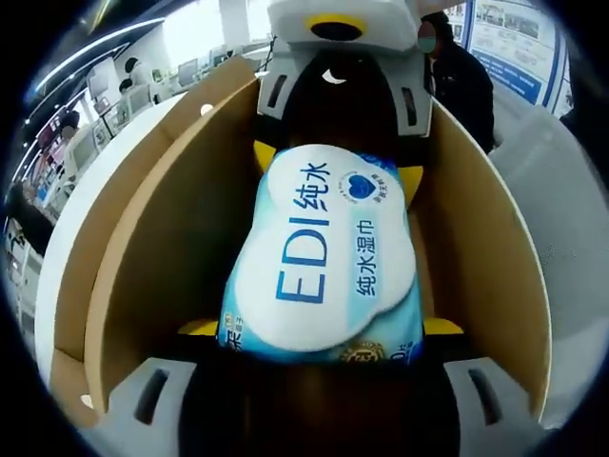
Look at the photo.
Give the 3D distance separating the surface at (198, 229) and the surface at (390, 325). About 10.1 cm
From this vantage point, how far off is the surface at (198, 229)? About 9.2 cm
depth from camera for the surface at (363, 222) About 8.6 cm
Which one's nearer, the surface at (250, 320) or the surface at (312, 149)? The surface at (250, 320)
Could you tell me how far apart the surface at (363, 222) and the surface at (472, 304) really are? About 7.8 cm
